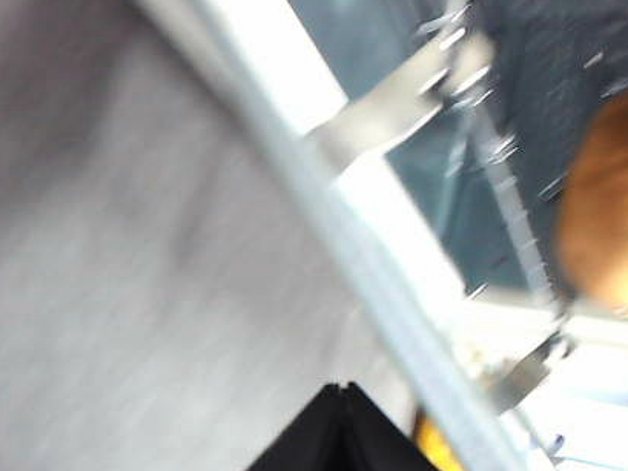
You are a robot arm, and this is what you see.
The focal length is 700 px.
Operator: What's the depth of the surface at (209, 450) in this frame, in mm?
Robot: Approx. 264 mm
Operator: How far does the camera sit from the surface at (396, 341), in mm?
Robot: Approx. 139 mm
Operator: Could you work out the distance between the surface at (209, 450) and the surface at (11, 157), in mm?
Robot: Approx. 137 mm
Operator: please estimate depth for the surface at (237, 353)
[mm]
Robot: Approx. 275 mm
